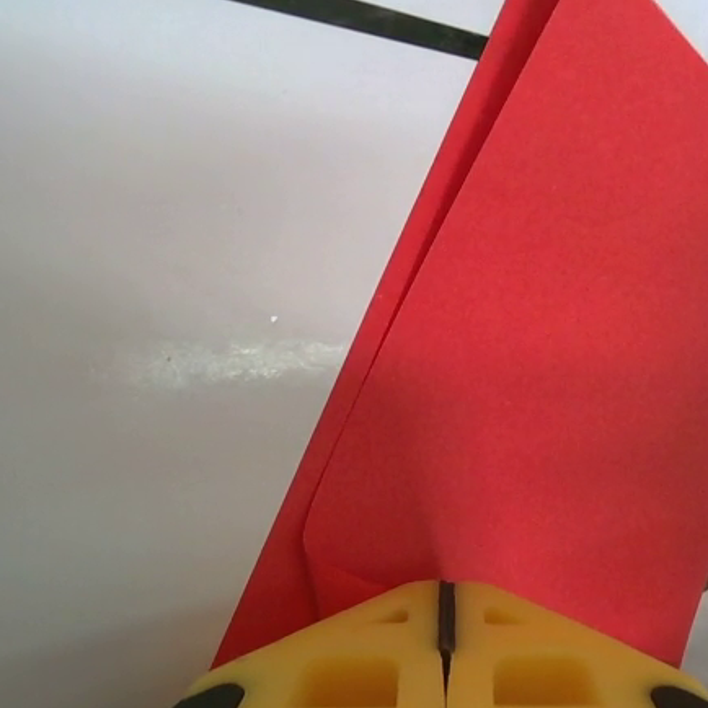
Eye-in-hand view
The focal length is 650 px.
Q1. Wrist camera view: which way, up or down, to aim the gripper at the red paper located at (x=535, y=424)?
A1. up

Q2. Sideways, where's the red paper located at (x=535, y=424) compared to the fingertips? (in m) Digits only. Use signs: + is right.
A2. 0.015

Q3. What's the depth to the red paper located at (x=535, y=424)? (in m) Digits only.
A3. 0.106

